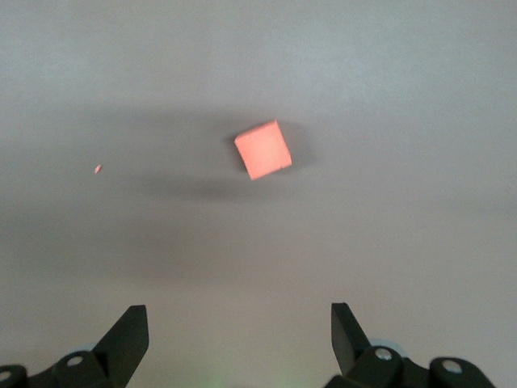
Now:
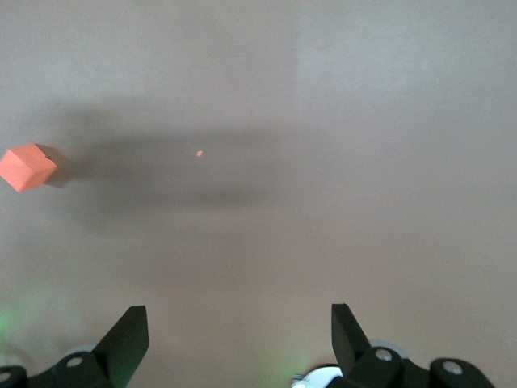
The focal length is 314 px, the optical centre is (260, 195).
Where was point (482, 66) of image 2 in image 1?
[399, 104]
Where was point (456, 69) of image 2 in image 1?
[373, 104]
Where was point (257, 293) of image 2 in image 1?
[162, 326]
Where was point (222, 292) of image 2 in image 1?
hidden
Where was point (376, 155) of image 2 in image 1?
[290, 187]
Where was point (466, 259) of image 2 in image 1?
[378, 298]
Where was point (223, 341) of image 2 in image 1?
hidden
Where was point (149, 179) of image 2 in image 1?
[35, 194]
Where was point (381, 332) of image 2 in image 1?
[293, 369]
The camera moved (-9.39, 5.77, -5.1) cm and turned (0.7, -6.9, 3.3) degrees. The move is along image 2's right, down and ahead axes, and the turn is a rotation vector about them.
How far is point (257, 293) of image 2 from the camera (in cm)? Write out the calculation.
In image 1: (162, 326)
Lens distortion: small
Without the rotation = (162, 326) rotated by (-0.7, 6.9, -3.3) degrees = (209, 331)
Parallax in x = 209 - 257 = -48 px
Pixels from centre = 209 - 260 = -51 px
Depth = (focal length * move right - pixels from centre * move ahead) / parallax = (314 * (-9.39) - (-51) * (-5.1)) / (-48) = (-2948.46 - 260.1) / (-48) = -3208.56 / (-48) = 66.8 cm
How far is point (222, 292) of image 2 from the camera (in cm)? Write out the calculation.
In image 1: hidden, so can't triangulate
Estimated depth ≈ 67.3 cm
